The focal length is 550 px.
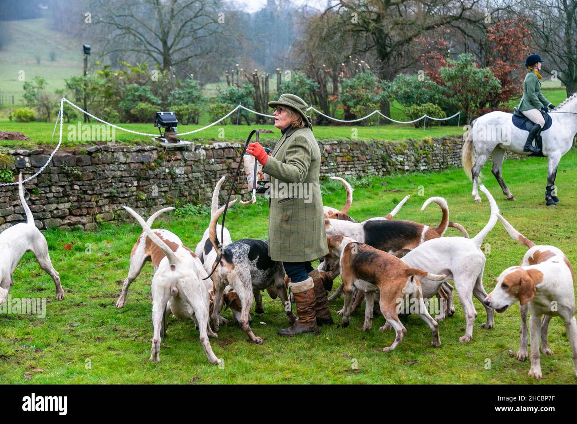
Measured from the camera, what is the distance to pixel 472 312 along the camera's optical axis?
4.90 m

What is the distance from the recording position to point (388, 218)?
21.0 feet

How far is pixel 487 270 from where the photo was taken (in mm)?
6719

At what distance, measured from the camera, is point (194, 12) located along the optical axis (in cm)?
3000

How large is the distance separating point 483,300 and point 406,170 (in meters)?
10.8

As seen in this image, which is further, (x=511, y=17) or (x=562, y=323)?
(x=511, y=17)

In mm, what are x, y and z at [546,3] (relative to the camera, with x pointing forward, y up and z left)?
(25719, 9775, -12061)

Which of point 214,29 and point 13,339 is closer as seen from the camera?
point 13,339

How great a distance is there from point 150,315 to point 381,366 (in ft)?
8.43

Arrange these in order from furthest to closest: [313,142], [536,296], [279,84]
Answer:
1. [279,84]
2. [313,142]
3. [536,296]

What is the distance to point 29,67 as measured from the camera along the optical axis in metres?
43.2

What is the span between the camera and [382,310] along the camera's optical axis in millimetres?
4664

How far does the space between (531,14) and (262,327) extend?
25969mm

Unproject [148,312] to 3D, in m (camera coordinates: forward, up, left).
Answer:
(5.87, -1.07, 1.50)

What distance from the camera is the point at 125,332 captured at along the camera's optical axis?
531 cm

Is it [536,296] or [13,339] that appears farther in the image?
[13,339]

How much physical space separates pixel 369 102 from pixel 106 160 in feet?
42.4

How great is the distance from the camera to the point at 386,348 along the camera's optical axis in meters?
4.71

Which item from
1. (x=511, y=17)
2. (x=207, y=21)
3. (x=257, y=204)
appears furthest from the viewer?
(x=207, y=21)

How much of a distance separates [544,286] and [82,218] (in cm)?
719

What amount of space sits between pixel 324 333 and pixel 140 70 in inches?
668

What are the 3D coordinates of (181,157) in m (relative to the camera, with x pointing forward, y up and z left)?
(10.45, 1.04, 2.03)

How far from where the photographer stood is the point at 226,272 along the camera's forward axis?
4977 mm
